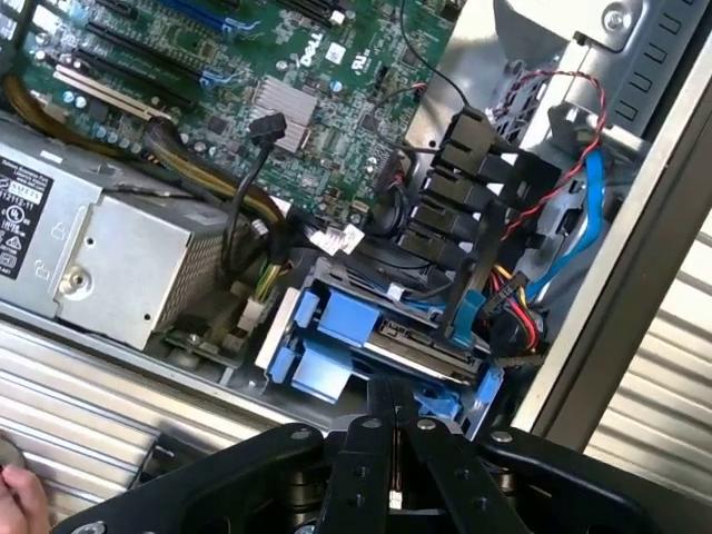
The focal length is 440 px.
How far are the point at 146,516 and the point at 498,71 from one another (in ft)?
1.257

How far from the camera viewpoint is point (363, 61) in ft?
1.116

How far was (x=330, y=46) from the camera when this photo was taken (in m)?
0.337

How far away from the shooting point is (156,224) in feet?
0.664

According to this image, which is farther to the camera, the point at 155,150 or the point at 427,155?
the point at 427,155

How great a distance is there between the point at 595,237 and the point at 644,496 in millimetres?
166

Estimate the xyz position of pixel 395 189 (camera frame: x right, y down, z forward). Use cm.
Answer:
(3.2, -6.6, 35.2)

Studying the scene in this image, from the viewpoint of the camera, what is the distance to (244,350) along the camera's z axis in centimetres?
24.9

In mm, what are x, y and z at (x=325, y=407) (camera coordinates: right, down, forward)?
(-17, 78, 251)

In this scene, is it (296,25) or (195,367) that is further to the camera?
(296,25)

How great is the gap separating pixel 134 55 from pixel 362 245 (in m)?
0.225

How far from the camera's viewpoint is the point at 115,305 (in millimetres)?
206

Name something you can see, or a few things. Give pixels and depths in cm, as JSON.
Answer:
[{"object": "corner cage", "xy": [322, 374], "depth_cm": 22.8}, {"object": "disk", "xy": [429, 354], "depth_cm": 23.6}]

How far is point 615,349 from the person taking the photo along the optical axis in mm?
220

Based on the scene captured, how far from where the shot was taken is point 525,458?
96 millimetres

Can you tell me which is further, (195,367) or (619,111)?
(619,111)

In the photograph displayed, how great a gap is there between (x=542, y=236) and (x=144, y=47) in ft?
1.021

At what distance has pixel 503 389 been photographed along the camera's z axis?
240mm
